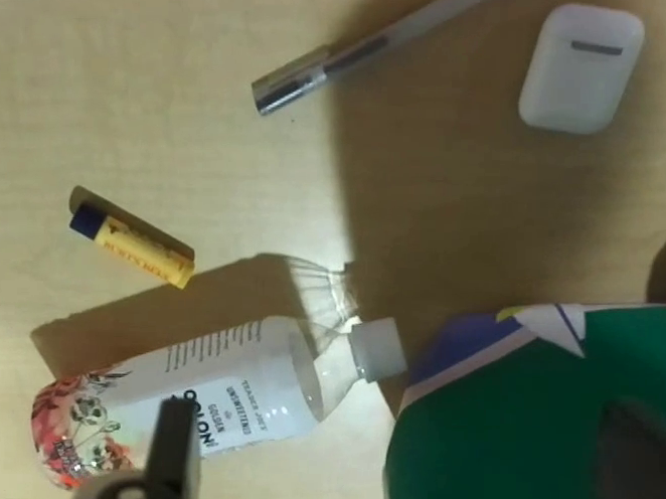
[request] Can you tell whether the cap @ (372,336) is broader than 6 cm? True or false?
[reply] false
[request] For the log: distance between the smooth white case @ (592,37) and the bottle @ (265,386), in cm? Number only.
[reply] 21.2
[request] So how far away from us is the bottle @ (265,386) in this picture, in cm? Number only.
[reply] 37.2
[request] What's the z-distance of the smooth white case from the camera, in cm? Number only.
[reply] 31.2
